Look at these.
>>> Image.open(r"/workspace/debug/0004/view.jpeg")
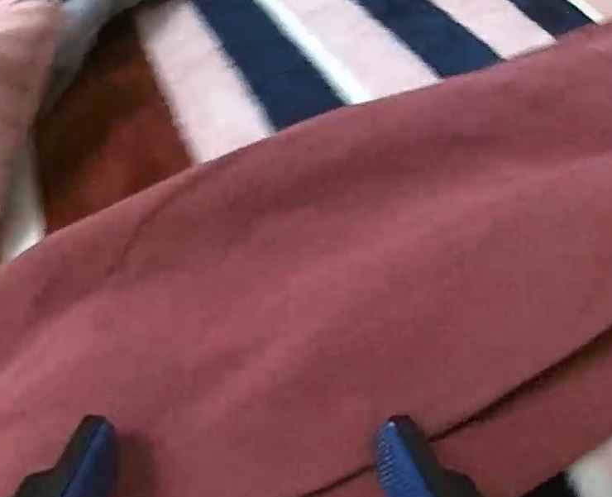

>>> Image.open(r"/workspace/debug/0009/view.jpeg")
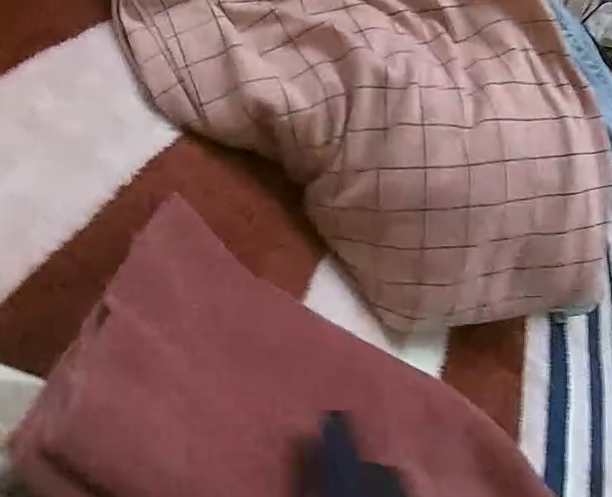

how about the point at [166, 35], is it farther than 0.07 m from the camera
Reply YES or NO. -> YES
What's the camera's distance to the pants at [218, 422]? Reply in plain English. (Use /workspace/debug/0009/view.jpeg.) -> Looks like 0.105 m.
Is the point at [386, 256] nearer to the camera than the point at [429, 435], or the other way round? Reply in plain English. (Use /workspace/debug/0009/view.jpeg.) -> Pretty sure it's the point at [429, 435].
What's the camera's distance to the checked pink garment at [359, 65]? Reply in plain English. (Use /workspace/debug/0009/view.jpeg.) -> Estimated at 0.175 m.
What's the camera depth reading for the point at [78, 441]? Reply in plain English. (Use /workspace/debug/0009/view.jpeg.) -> 0.078 m.
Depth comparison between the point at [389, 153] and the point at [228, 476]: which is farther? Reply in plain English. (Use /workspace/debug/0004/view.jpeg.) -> The point at [389, 153], by depth.
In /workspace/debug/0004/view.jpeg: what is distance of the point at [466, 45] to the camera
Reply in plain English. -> It's 0.208 m away.
